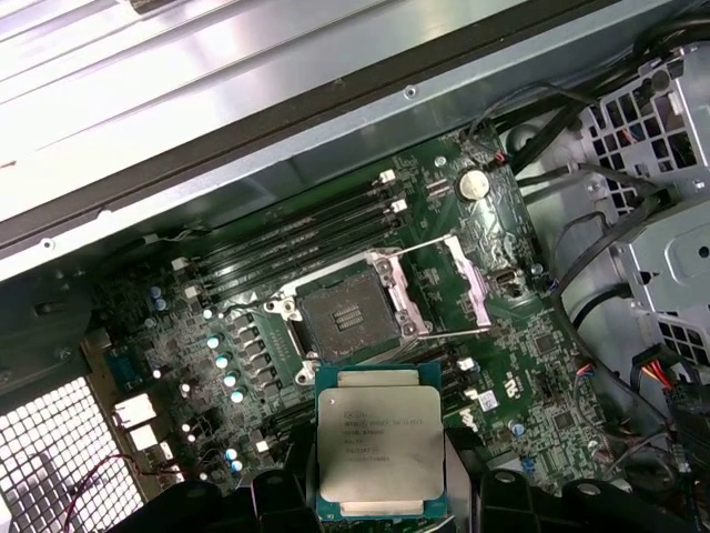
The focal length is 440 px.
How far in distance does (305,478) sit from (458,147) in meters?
0.25

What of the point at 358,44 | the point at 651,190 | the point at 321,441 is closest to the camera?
the point at 321,441

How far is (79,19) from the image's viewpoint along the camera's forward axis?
30.2 cm

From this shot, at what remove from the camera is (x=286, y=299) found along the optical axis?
0.993ft

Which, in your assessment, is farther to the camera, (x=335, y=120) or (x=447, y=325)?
(x=447, y=325)

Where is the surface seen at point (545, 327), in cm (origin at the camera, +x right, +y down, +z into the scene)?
(13.5, 3.9, 30.9)

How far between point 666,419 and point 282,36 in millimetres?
368

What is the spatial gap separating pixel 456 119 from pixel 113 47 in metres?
0.24

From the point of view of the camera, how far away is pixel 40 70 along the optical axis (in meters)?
0.30

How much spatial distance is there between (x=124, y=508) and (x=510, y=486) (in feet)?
0.82

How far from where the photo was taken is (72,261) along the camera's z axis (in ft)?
0.74

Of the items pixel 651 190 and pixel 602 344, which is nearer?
pixel 651 190

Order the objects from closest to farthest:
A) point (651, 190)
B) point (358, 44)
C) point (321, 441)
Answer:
1. point (321, 441)
2. point (651, 190)
3. point (358, 44)

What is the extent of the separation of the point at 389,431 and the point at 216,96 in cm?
26.2

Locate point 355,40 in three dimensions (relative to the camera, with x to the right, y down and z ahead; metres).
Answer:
(0.000, -0.161, 0.303)

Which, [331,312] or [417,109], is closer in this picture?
[417,109]

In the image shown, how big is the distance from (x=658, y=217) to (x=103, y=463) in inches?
13.19

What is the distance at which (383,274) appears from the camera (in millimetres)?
300

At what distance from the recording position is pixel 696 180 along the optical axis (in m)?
0.23

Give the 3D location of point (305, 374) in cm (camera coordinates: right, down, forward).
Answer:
(-3.4, 7.2, 30.7)

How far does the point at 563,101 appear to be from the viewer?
31.1cm

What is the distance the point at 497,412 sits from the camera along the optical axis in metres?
0.31

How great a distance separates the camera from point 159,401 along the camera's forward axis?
29.1 centimetres
